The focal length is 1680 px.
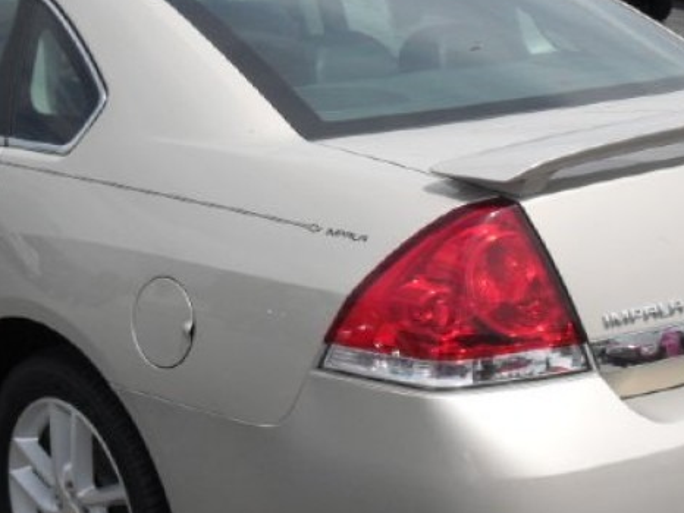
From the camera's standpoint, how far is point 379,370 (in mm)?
2796

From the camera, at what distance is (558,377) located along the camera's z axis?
281 centimetres

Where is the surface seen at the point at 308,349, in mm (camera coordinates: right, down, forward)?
(-56, 159, 2853)

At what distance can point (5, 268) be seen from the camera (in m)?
3.47

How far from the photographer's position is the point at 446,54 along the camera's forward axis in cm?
373

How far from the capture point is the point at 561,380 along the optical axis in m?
2.80

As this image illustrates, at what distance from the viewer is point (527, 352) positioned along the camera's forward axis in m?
2.79

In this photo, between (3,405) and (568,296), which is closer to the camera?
(568,296)

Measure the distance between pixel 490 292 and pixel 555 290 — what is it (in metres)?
0.11

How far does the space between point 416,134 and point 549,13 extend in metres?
0.98

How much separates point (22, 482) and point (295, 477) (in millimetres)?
948

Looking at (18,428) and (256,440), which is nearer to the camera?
(256,440)

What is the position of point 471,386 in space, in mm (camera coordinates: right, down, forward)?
(213, 214, 2764)

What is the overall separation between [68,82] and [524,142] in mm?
1055

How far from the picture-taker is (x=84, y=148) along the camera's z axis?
3430 mm

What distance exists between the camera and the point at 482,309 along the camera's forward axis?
110 inches

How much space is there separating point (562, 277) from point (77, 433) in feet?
3.69

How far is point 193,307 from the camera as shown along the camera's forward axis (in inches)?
120

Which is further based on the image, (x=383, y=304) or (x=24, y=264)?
(x=24, y=264)

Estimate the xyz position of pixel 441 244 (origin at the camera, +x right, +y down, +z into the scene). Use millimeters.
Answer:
(165, -21, 2806)

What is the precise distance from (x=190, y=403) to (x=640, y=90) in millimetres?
1330
